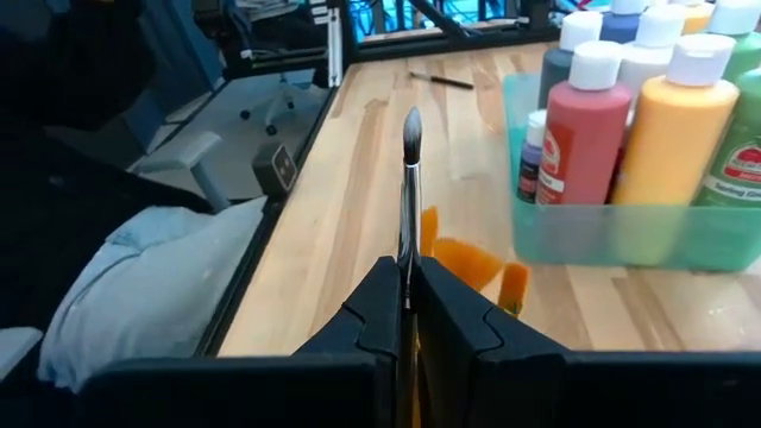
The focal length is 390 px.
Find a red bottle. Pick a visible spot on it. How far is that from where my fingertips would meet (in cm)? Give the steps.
Where the fingertips would meet: pixel (416, 276), depth ≈ 10.9 cm
Red bottle: pixel (587, 105), depth ≈ 23.8 cm
Forward = object depth - fingertip depth = 23.8 - 10.9 = 12.9 cm
Right of the fingertips ≈ 11.9 cm
Down from the fingertips ≈ -8.4 cm
Straight-line distance = √(forward² + right² + down²) = √(12.9² + 11.9² + (-8.4)²) = 19.5 cm
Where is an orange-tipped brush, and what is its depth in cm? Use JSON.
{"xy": [516, 272], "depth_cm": 12.2}
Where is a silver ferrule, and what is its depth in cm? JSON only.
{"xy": [408, 259], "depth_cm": 10.0}
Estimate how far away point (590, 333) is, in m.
0.268
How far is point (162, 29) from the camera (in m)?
2.777
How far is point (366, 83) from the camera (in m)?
0.692
